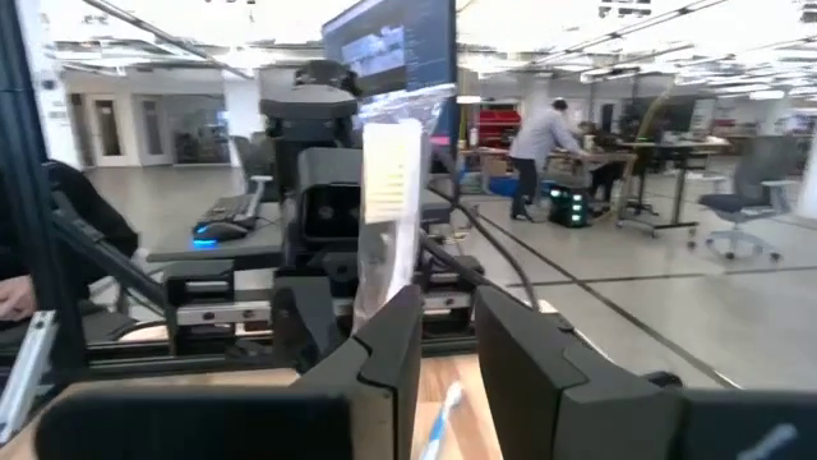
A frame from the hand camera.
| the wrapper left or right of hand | left |
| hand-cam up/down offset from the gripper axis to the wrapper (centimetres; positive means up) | +4.3 |
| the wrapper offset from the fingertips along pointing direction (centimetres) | 3.7 |
